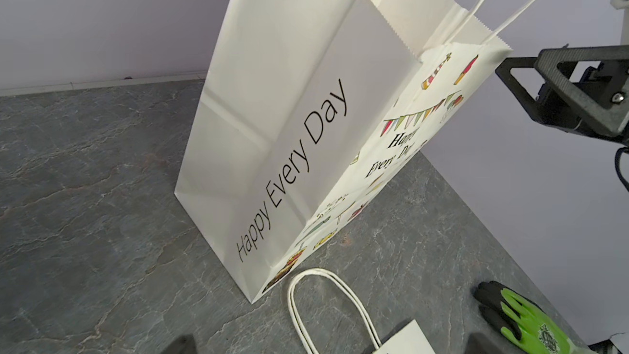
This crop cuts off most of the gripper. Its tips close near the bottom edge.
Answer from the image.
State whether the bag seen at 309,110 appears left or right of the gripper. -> Left
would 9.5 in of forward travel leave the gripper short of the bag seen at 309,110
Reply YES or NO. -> NO
